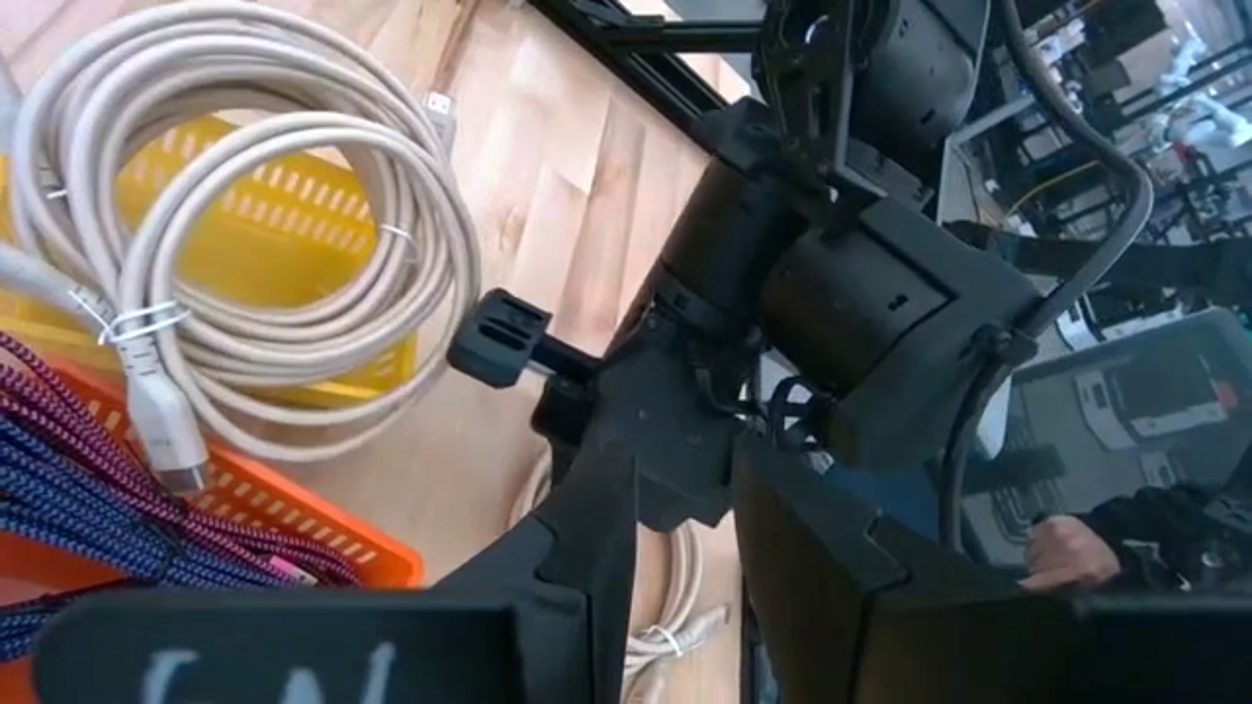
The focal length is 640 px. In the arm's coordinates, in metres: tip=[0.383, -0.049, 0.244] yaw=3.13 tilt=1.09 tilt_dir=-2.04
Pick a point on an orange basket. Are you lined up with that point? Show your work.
Orange basket: pixel (255, 497)
Where the gripper would land if lowered straight down: (280, 642)
Gap right in the image ≈ -0.034 m
Gap up in the image ≈ 0.042 m
Image right, in the arm's axes = (cos(yaw), sin(yaw)) = (cos(3.13), sin(3.13)) = (-1.000, 0.012)
Image up, in the arm's axes = (-sin(yaw), cos(yaw)) = (-0.012, -1.000)
Move = gap right × image right + gap up × image up = -0.034 × (-1.000, 0.012) + 0.042 × (-0.012, -1.000) = (0.033, -0.042) m
New position = tip + move = (0.383, -0.049) + (0.033, -0.042) = (0.416, -0.091) m
Length of the move = √(0.033² + (-0.042)²) = 0.053 m
Lined up (within 0.02 m)? 0.053 ≥ 0.02, so no
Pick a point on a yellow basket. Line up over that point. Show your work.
Yellow basket: pixel (280, 243)
Where the gripper would land if lowered straight down: (280, 642)
Gap right in the image ≈ -0.057 m
Gap up in the image ≈ 0.179 m
Image right, in the arm's axes = (cos(yaw), sin(yaw)) = (cos(3.13), sin(3.13)) = (-1.000, 0.012)
Image up, in the arm's axes = (-sin(yaw), cos(yaw)) = (-0.012, -1.000)
Move = gap right × image right + gap up × image up = -0.057 × (-1.000, 0.012) + 0.179 × (-0.012, -1.000) = (0.055, -0.180) m
New position = tip + move = (0.383, -0.049) + (0.055, -0.180) = (0.438, -0.229) m
Length of the move = √(0.055² + (-0.180)²) = 0.188 m
Lined up already (within 0.02 m)? 0.188 ≥ 0.02, so no
